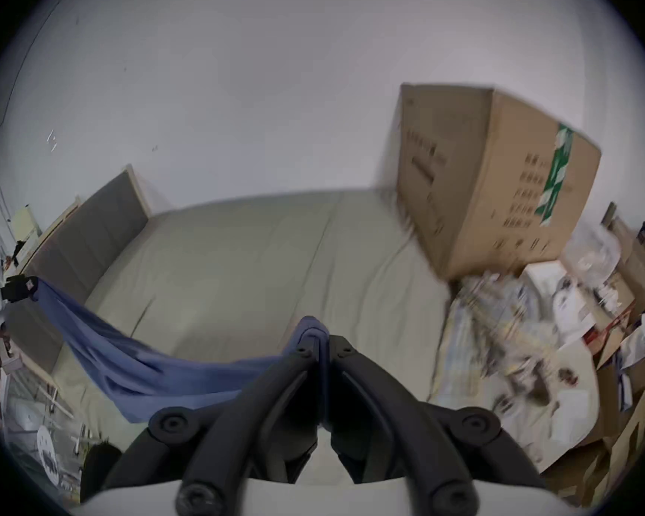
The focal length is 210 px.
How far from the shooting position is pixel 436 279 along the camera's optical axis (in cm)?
54.2

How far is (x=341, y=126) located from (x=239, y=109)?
0.458m

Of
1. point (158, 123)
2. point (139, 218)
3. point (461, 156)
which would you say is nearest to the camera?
point (461, 156)

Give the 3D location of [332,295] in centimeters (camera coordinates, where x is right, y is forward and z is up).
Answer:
(2.5, 53.8, -9.6)

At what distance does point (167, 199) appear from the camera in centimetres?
104.6

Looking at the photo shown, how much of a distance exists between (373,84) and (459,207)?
63.6 centimetres

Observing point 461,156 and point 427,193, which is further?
point 427,193

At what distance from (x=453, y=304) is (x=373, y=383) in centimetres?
49.6

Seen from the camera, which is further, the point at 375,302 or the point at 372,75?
the point at 372,75

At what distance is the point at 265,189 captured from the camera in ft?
3.294

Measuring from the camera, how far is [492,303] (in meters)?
0.358

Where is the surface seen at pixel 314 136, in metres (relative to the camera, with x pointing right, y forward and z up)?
(-0.037, 0.821, 0.529)

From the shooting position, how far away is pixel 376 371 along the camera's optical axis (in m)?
0.073

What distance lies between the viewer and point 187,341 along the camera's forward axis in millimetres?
453

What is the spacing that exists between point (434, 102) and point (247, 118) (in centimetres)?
75.1

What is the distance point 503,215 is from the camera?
372 millimetres

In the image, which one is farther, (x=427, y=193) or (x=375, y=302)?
(x=427, y=193)

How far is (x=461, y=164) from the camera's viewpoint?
1.260ft

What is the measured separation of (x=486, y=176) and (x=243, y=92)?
3.070 ft

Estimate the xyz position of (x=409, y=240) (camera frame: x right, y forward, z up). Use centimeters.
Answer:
(29.2, 66.7, 5.7)

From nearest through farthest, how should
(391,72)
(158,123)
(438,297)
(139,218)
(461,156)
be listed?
(461,156) → (438,297) → (391,72) → (158,123) → (139,218)

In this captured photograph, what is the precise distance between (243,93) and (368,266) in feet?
2.841

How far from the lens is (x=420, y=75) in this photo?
58.6 cm
